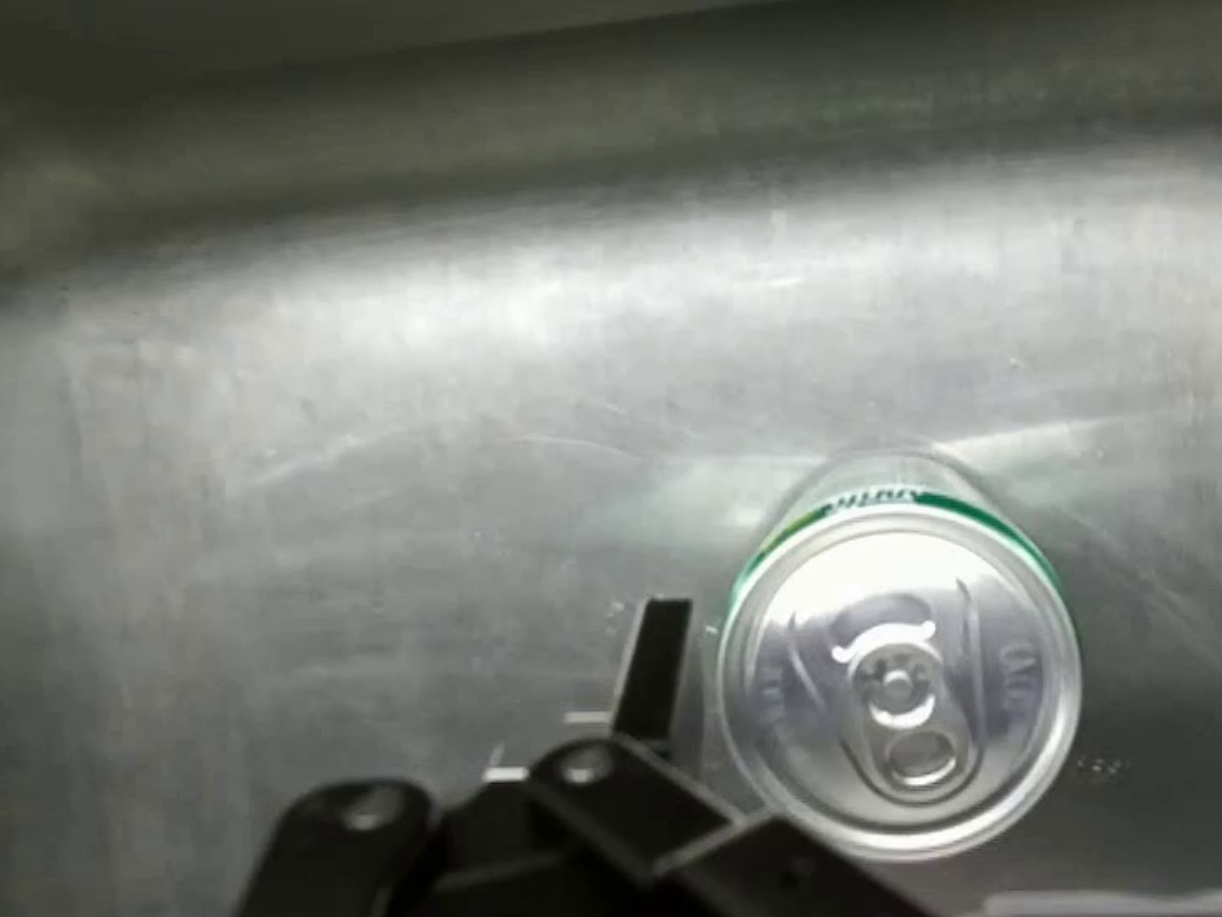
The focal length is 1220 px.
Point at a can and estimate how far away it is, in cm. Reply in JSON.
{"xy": [899, 644], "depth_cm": 17.6}
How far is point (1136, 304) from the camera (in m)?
0.265
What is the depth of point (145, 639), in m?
0.282
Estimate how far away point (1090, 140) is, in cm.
26.2
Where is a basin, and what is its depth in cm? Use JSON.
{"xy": [340, 267], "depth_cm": 27.2}
